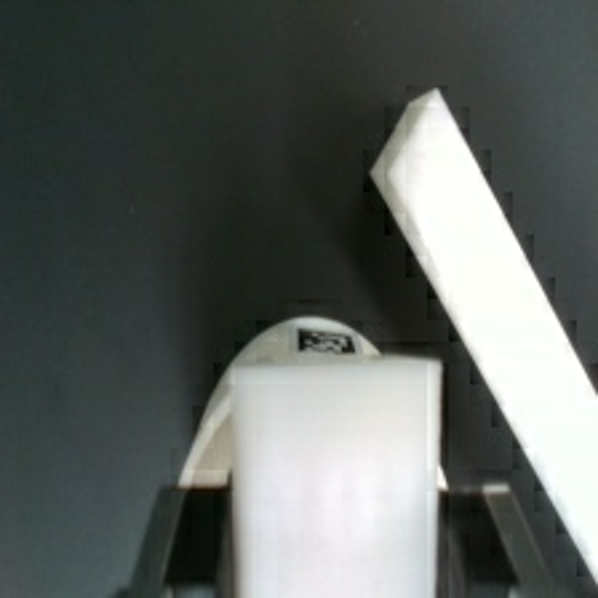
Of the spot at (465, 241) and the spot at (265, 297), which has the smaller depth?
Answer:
The spot at (465, 241)
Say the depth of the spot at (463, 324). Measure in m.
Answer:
0.135 m
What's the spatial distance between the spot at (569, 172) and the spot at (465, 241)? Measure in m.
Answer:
0.061 m
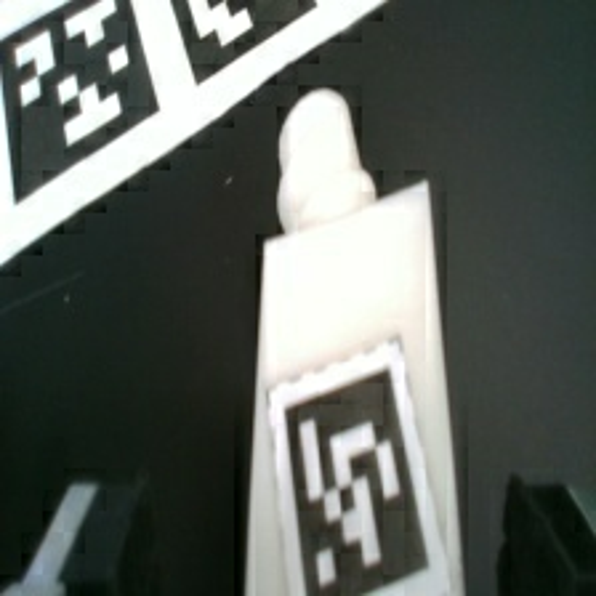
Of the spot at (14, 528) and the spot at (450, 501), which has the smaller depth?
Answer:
The spot at (450, 501)
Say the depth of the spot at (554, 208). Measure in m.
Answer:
0.128 m
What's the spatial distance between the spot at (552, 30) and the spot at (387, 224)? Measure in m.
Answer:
0.109 m
